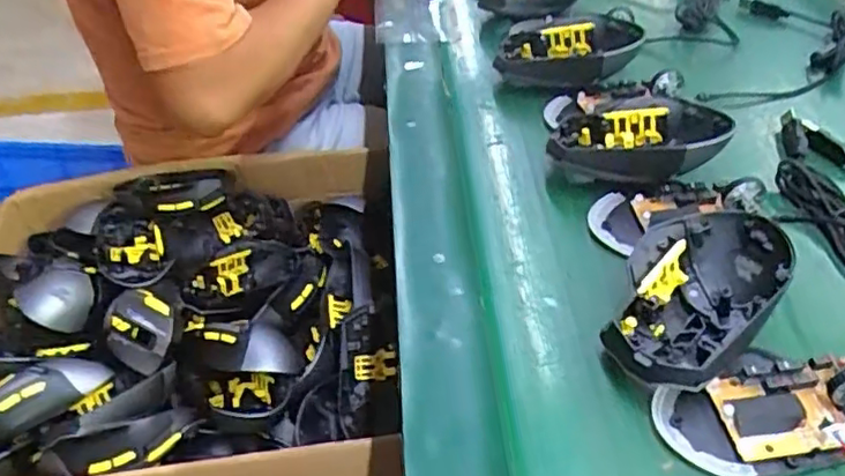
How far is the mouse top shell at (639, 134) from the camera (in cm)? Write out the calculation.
Opposite edges: (547, 138), (731, 138)
True size ≈ 13.0 cm
Apparent size = 731 − 547 = 184 px
Focal length ≈ 700 px
Depth = focal length × true size ÷ apparent size = 700 × 13.0 ÷ 184 = 49.5 cm
